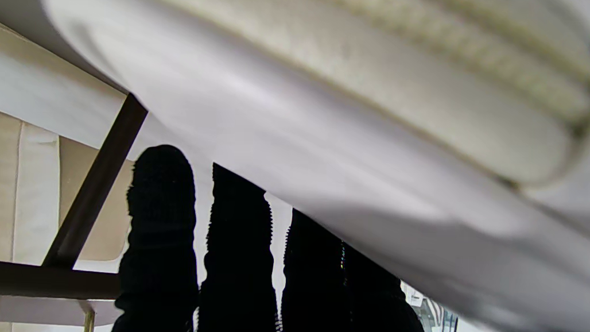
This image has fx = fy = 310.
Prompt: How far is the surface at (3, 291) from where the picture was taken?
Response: 14.0 centimeters

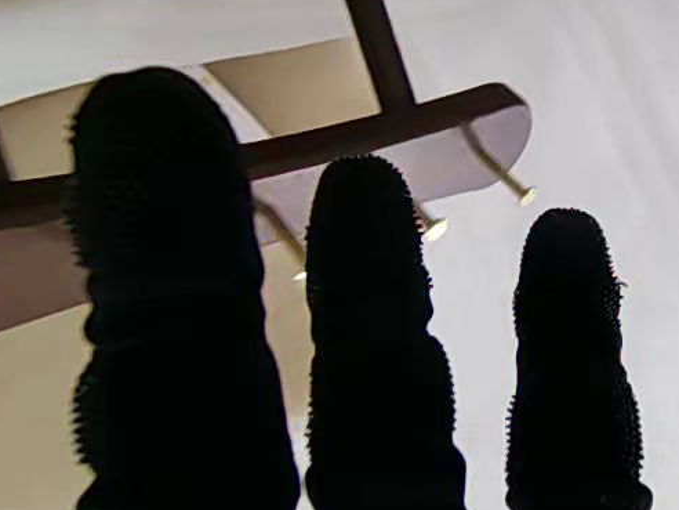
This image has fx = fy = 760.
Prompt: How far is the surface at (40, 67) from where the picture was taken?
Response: 42.1 centimeters

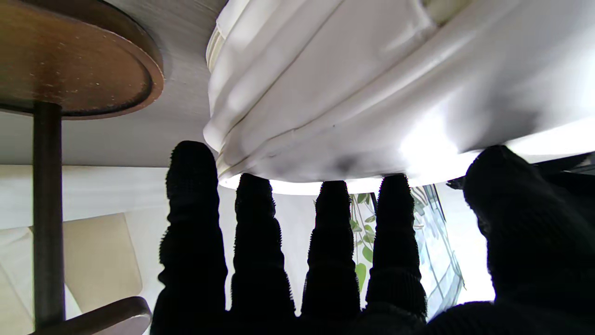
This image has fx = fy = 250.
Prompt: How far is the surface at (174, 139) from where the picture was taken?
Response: 28.3 centimeters

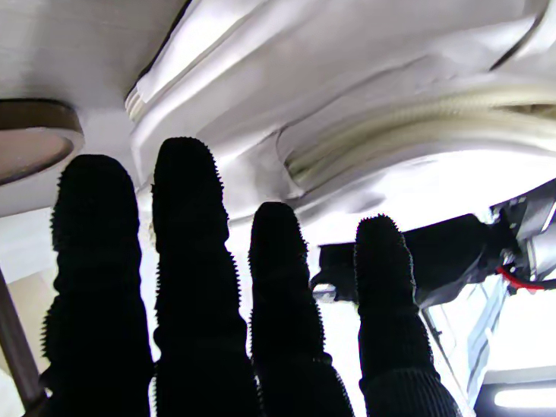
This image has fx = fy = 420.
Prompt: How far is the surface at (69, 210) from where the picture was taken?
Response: 8.2 centimeters

